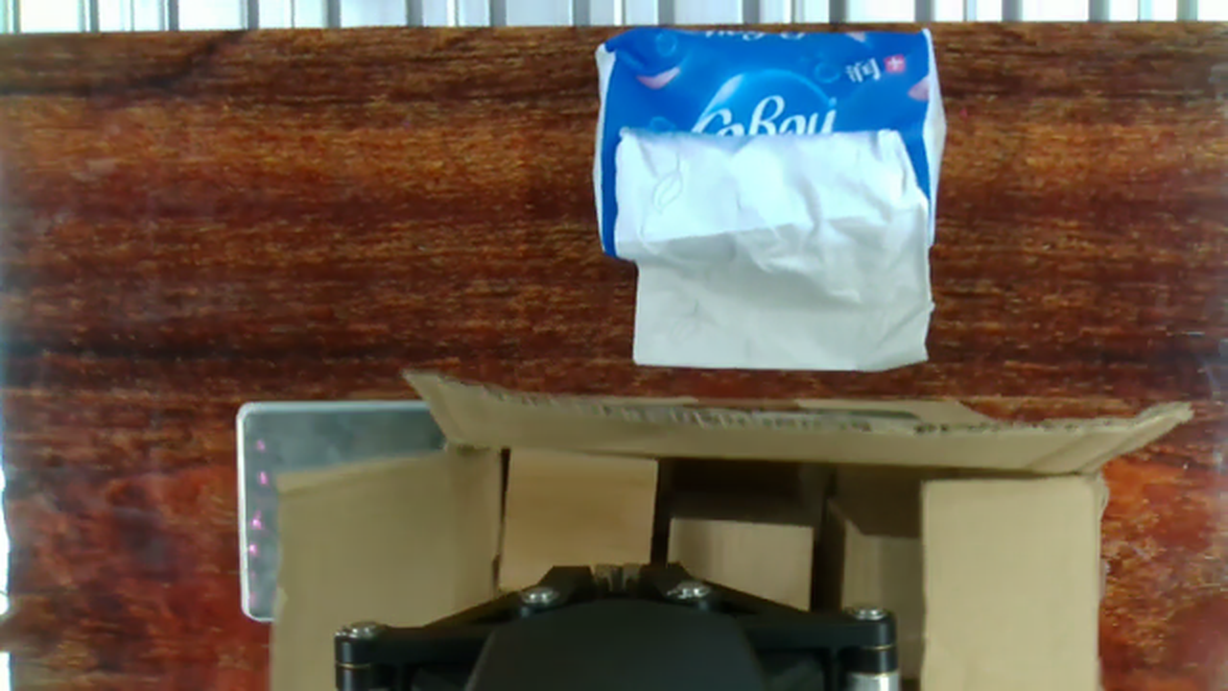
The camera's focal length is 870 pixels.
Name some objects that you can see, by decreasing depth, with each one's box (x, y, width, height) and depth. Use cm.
silver electronic device: [236, 401, 207, 221]; 41.7 cm
white tissue: [616, 131, 317, 239]; 37.4 cm
blue tissue pack: [595, 29, 351, 228]; 37.1 cm
open cardboard box: [272, 372, 920, 319]; 27.1 cm

